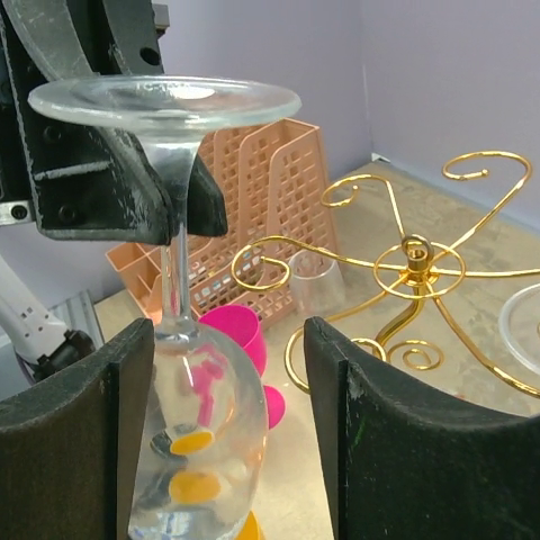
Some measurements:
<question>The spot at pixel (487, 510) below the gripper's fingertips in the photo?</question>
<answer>Yes</answer>
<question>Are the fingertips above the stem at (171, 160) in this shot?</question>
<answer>No</answer>
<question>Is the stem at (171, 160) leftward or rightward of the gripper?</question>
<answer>Left</answer>
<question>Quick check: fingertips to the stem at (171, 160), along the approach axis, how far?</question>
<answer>Approximately 2.0 cm</answer>
